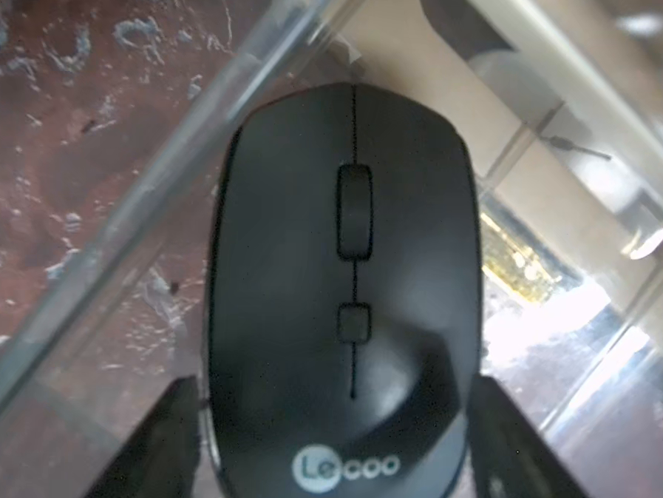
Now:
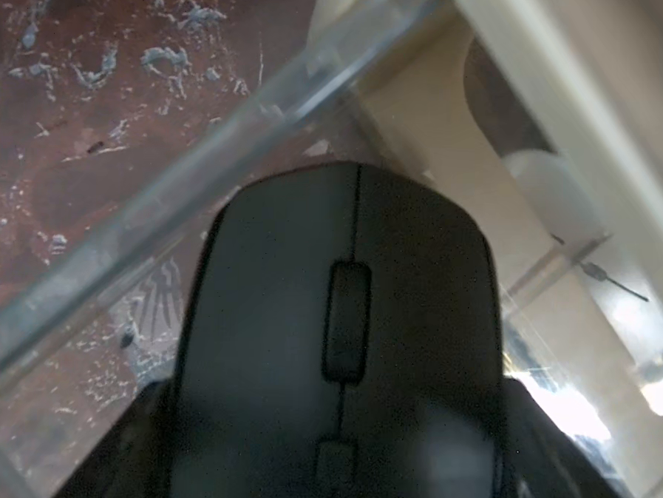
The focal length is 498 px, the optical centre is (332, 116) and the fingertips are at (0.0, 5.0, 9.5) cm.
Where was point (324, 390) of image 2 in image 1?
[340, 271]
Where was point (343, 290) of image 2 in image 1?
[350, 188]
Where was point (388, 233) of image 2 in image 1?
[378, 135]
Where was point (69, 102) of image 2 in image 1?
[53, 89]
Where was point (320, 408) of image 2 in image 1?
[338, 286]
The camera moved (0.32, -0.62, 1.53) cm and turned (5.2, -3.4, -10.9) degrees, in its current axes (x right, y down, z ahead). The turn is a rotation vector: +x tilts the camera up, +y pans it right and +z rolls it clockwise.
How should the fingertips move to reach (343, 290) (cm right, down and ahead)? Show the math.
In image 1: (350, 188)
Lens distortion: small, but non-square pixels can throw off triangulation
Depth by eye ≈ 8.7 cm
Right of the camera ≈ 0.2 cm
Down from the camera ≈ 2.8 cm
Offset = (right, down, depth) - fingertips = (0.2, 2.8, 8.7) - (0.0, 5.0, 9.5) = (0.2, -2.2, -0.8) cm
Between the fingers? no
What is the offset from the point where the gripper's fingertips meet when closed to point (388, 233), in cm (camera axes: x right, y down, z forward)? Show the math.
In image 1: (378, 135)
Lens distortion: small, but non-square pixels can throw off triangulation
Depth by eye ≈ 9.1 cm
Right of the camera = (x - centre x) × depth / focal length = (388 - 332) × 9.1 / 498 = 1.0 cm
Down from the camera = (y - centre y) × depth / focal length = (233 - 116) × 9.1 / 498 = 2.1 cm
Offset = (right, down, depth) - fingertips = (1.0, 2.1, 9.1) - (0.0, 5.0, 9.5) = (1.0, -2.9, -0.4) cm
Between the fingers? no
